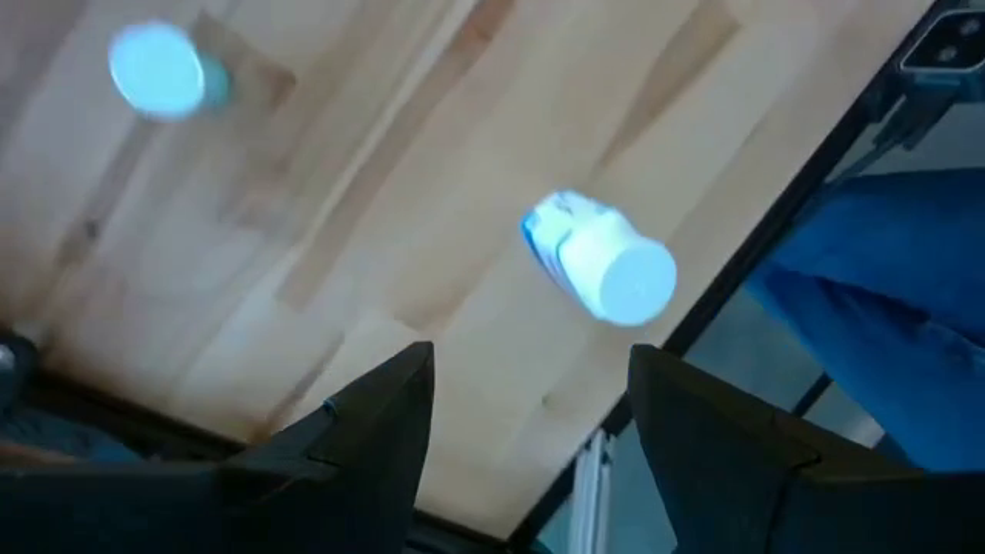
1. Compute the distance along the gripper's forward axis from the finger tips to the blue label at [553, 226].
14.7 cm
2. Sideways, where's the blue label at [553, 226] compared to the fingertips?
1.8 cm to the right
